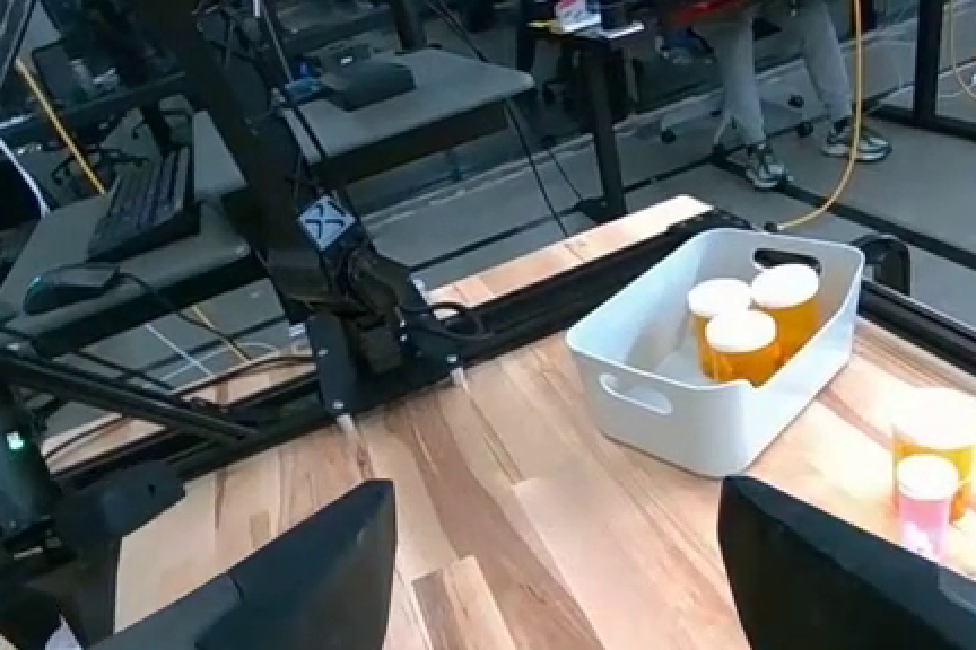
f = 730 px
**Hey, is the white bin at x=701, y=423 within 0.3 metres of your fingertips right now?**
no

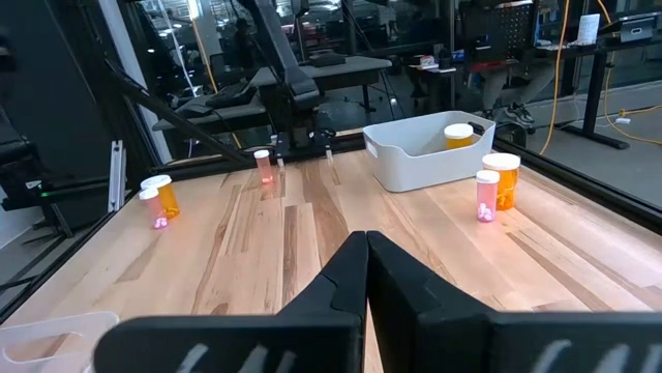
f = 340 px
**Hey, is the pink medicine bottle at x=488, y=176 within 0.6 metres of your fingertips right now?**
yes

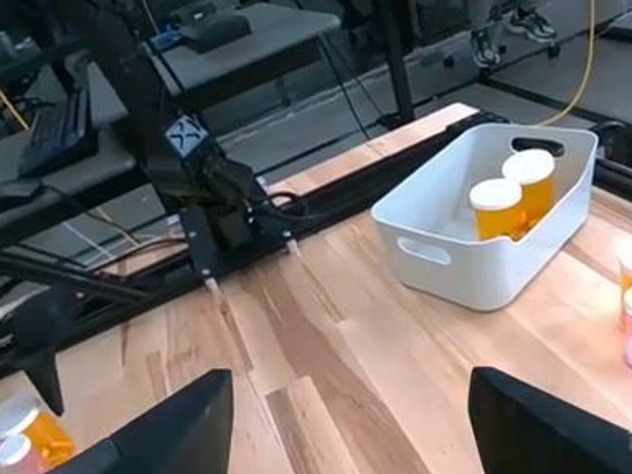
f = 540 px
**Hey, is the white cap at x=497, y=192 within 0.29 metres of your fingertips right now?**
no

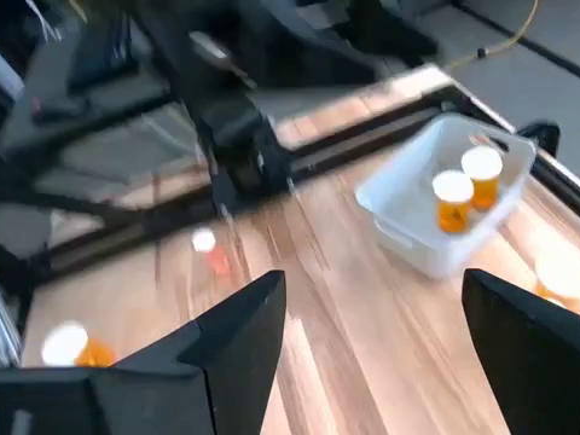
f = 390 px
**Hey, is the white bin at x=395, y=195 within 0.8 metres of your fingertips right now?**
yes

